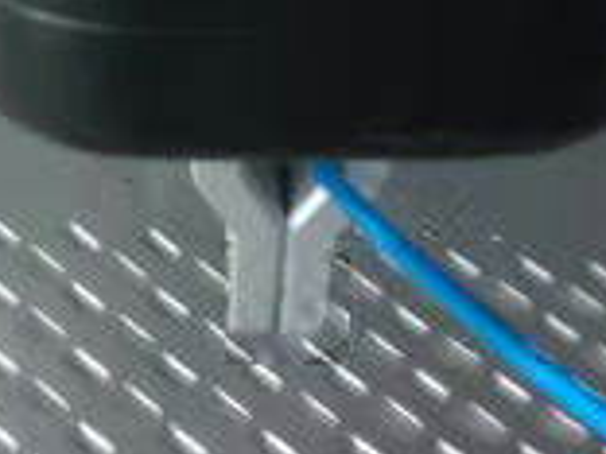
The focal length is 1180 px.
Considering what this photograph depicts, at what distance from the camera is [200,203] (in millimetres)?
304

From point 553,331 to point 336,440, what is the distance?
7.3 cm

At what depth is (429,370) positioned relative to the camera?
0.282 meters

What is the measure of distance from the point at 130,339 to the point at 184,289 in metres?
0.022

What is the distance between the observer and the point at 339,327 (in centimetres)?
28.5

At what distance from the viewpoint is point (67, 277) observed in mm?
274

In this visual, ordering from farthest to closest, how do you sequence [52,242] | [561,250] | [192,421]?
[561,250] → [52,242] → [192,421]

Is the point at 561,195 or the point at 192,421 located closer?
the point at 192,421

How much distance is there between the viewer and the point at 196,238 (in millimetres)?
295

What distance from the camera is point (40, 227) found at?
0.284 m

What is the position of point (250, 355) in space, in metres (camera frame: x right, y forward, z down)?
(-0.012, 0.271, 0.030)

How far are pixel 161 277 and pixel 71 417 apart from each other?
4.8cm

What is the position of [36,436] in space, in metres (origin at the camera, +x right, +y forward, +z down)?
(-0.055, 0.240, 0.044)

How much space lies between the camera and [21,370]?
0.825ft

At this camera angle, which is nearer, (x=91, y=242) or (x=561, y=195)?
(x=91, y=242)

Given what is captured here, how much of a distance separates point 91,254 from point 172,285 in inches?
0.84

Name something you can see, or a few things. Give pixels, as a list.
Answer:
- blue cable (600, 413)

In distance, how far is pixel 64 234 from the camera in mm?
284
